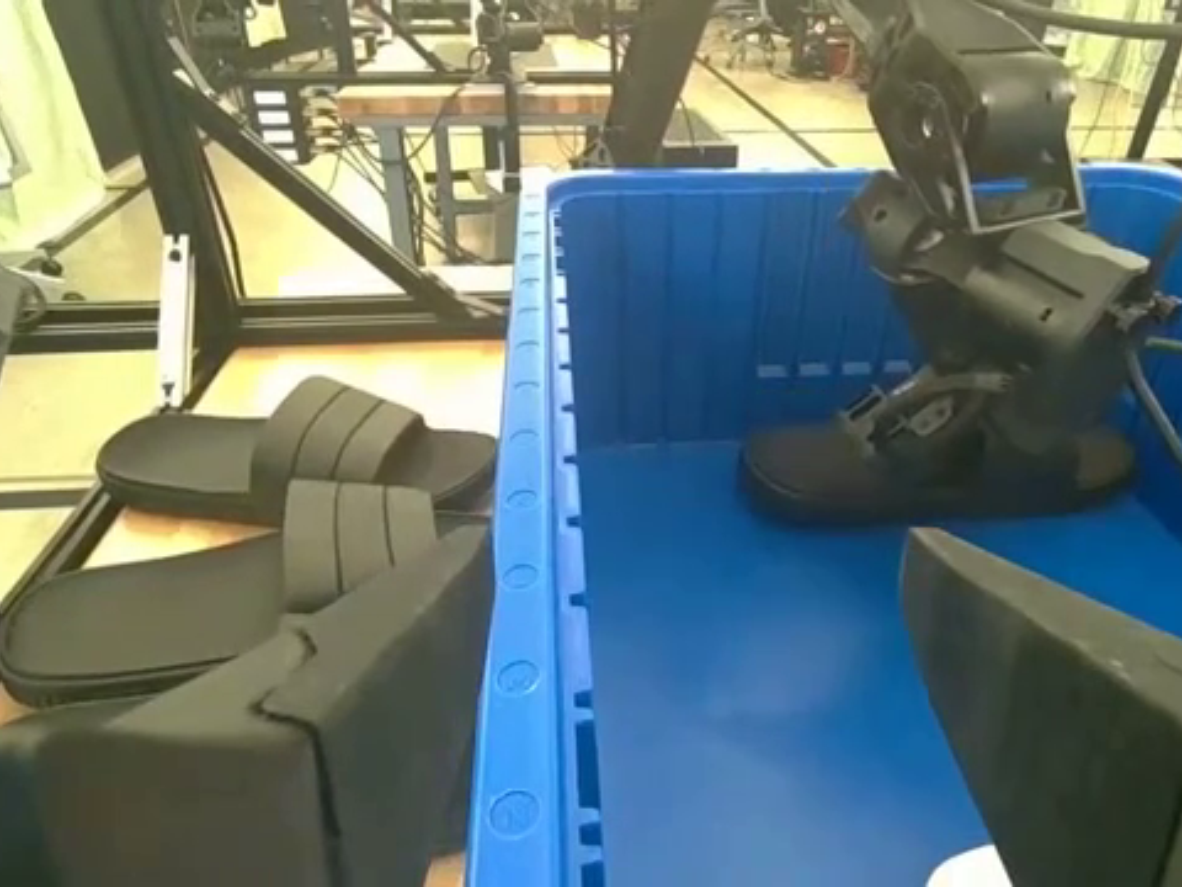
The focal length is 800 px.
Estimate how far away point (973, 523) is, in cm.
51.5
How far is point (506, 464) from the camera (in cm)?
24.3
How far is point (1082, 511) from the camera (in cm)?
52.5
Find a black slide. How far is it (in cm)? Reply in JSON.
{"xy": [116, 631], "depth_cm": 40.7}
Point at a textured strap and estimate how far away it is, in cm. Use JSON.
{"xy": [333, 429], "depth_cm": 51.0}
